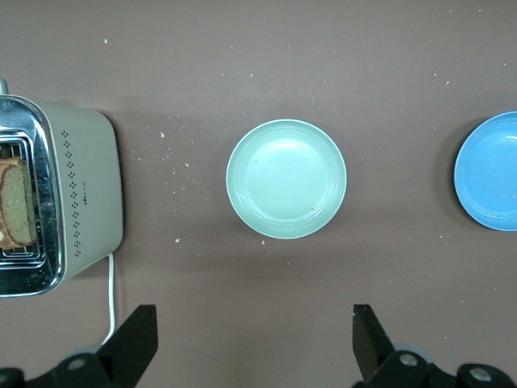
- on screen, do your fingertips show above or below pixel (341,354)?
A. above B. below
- A
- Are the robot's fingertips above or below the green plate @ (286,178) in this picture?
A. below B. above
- A
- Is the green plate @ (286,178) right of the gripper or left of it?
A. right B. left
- A
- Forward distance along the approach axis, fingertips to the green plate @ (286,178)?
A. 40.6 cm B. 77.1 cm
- A
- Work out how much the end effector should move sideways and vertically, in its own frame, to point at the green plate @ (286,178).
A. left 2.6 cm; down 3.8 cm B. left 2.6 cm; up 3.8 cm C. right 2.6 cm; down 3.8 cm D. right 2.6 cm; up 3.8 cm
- D
